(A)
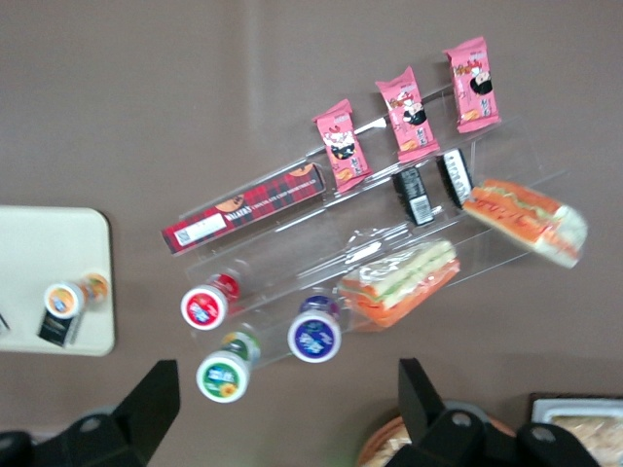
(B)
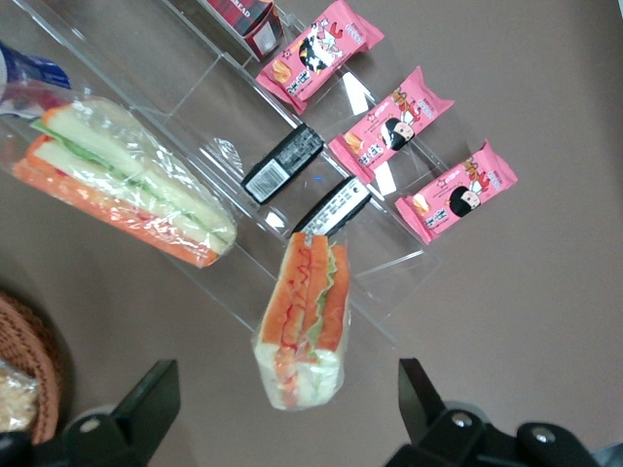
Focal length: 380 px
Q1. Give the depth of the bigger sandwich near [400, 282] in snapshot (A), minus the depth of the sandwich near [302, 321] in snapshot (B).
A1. 16.5 cm

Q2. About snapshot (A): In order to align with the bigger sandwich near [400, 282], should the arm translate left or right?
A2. right

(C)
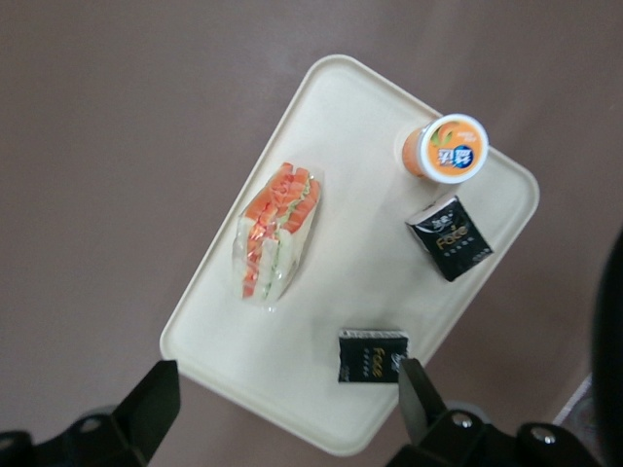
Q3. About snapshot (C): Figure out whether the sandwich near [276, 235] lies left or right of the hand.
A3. left

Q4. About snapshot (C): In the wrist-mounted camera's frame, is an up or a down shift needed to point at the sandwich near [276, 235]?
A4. up

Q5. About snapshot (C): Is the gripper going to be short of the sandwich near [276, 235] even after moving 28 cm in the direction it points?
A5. nope

